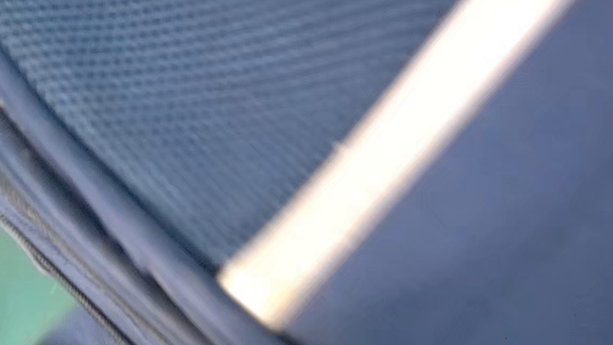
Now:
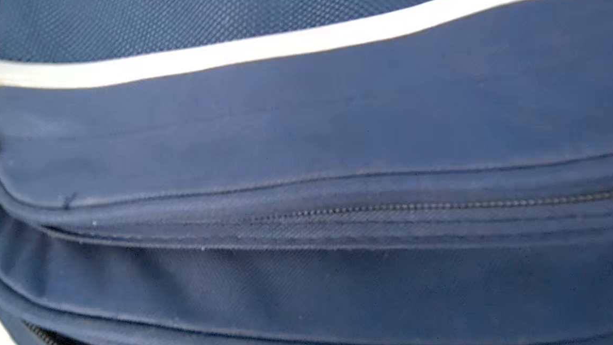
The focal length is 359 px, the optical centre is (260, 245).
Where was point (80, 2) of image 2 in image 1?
out of view
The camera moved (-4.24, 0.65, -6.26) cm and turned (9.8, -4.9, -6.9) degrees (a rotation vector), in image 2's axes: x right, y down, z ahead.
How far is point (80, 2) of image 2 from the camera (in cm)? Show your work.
Same point in image 1: out of view, so can't triangulate
Estimated depth ≈ 12.5 cm
